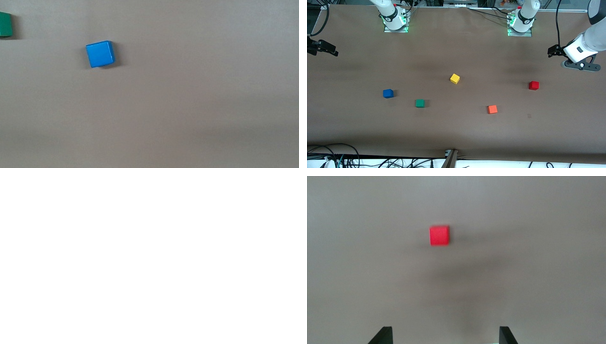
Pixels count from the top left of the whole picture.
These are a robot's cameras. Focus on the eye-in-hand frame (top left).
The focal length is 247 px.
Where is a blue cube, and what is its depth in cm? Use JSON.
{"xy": [100, 53], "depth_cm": 52.7}
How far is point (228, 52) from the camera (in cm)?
57.2
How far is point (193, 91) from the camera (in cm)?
59.2
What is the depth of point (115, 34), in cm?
56.2
